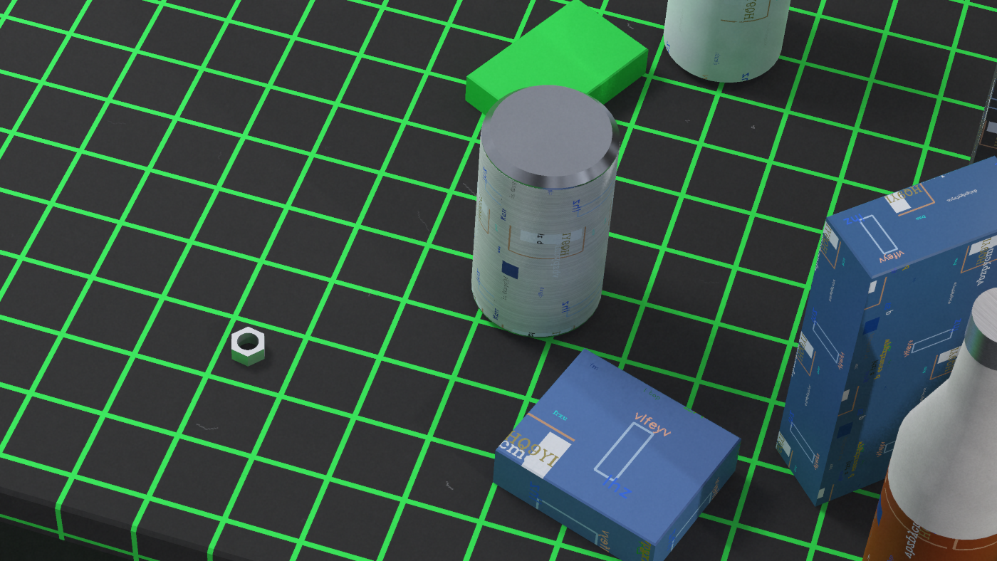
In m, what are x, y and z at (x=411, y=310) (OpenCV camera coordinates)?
(-0.044, 0.015, 1.350)

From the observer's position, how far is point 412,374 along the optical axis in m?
1.325

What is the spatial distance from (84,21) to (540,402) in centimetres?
36.5

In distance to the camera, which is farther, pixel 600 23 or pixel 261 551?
pixel 600 23

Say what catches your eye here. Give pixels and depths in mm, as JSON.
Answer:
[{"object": "box", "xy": [885, 323], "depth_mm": 1185}]

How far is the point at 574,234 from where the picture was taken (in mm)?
1280

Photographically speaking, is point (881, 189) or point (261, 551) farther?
point (881, 189)

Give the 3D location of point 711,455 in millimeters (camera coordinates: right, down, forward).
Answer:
(100, 83, 1269)

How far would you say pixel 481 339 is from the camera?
1341 millimetres

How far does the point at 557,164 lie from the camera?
1.254m

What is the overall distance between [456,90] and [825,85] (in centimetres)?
20.1

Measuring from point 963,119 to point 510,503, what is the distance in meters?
0.356

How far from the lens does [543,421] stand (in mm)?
1277

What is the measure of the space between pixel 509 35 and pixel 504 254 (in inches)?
8.47

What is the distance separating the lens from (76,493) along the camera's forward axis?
4.173ft

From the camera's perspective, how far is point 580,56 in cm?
143.8

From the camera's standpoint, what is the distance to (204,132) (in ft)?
4.655

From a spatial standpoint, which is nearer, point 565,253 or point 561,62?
point 565,253
